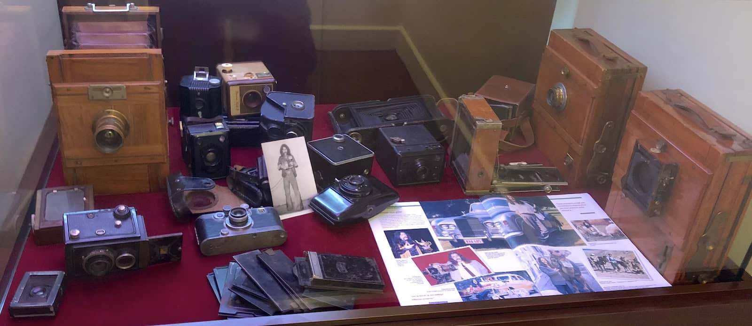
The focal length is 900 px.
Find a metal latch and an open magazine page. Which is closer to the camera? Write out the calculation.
Metal latch: at (601, 155), depth ~ 142.3 cm
Open magazine page: at (507, 250), depth ~ 126.9 cm
Compare the depths: 126.9 < 142.3
Closer: open magazine page
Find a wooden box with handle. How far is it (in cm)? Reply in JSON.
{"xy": [583, 104], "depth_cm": 142.3}
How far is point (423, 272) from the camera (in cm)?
122.8
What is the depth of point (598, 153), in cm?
142.5
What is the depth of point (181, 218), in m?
1.291
